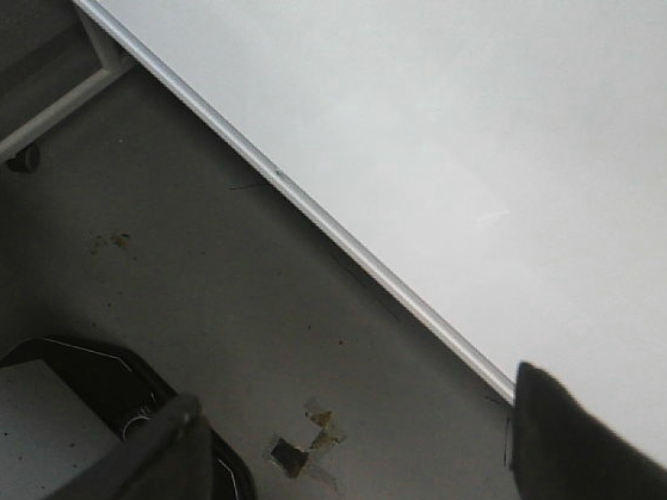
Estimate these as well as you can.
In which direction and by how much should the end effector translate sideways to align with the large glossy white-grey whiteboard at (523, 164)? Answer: Right 10.4cm.
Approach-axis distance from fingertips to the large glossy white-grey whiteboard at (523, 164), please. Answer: 28.3cm.
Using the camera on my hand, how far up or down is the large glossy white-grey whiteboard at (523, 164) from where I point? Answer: Up 0.3cm.
